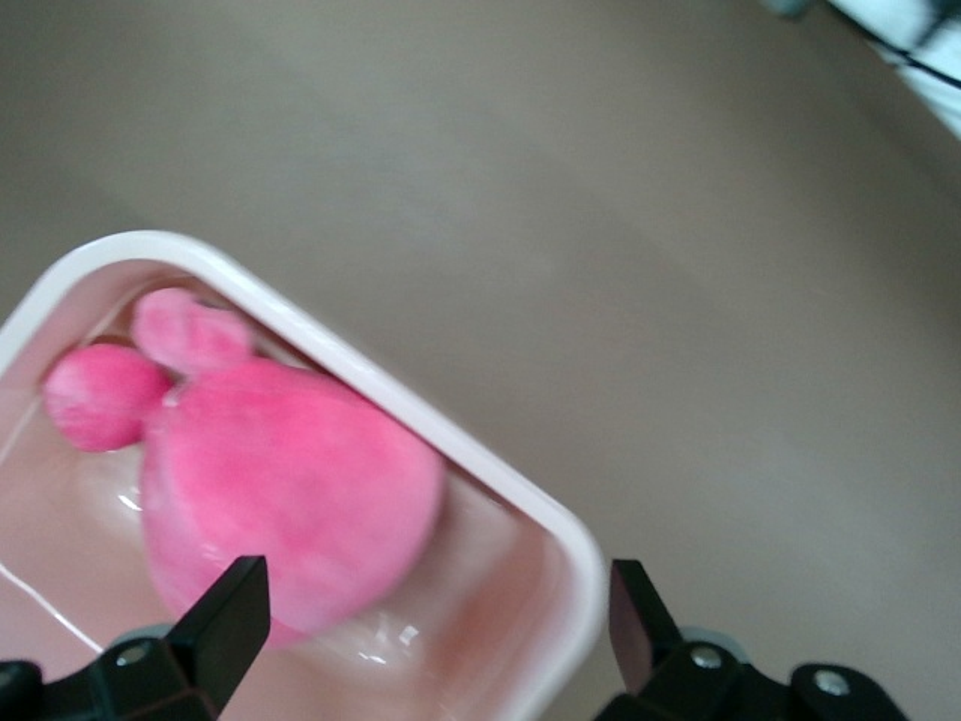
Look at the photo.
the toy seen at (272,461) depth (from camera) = 12 in
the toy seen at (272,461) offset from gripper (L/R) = left by 4 in
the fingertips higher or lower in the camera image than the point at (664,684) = higher
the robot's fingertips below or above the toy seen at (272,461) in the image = below
